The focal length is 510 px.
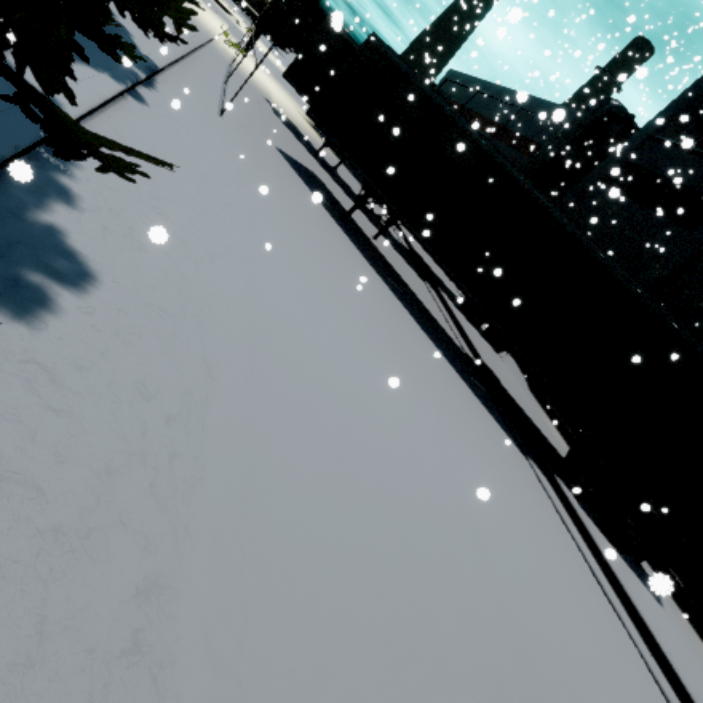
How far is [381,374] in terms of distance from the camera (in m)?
8.48

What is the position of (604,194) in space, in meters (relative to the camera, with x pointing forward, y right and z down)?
(26.08, 12.07, -7.60)

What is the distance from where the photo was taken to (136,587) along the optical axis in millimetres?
2652

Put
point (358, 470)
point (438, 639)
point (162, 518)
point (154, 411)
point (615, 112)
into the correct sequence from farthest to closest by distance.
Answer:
point (615, 112)
point (358, 470)
point (438, 639)
point (154, 411)
point (162, 518)

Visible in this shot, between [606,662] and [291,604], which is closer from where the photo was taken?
[291,604]

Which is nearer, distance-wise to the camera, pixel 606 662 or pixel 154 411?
pixel 154 411

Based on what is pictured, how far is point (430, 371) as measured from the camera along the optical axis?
1116cm

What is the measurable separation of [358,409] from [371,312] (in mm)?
4316

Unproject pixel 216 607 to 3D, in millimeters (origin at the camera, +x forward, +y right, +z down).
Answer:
(3052, -838, 1572)

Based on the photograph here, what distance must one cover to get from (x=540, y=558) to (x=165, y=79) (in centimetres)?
1175

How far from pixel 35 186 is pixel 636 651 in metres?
10.7

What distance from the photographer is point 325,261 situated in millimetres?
10846

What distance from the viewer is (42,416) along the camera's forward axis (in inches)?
112

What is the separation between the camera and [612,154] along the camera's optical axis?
27.0 m

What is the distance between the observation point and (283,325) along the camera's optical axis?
6801 millimetres

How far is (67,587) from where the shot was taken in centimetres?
234

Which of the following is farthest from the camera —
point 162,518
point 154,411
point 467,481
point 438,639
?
point 467,481

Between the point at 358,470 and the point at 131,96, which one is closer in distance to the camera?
the point at 358,470

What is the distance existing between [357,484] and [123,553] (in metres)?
2.99

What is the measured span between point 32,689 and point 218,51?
23.5m

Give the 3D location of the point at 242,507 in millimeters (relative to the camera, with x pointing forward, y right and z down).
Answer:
(3810, -846, 1185)

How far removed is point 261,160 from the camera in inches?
511

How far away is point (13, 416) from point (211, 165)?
7.34 metres
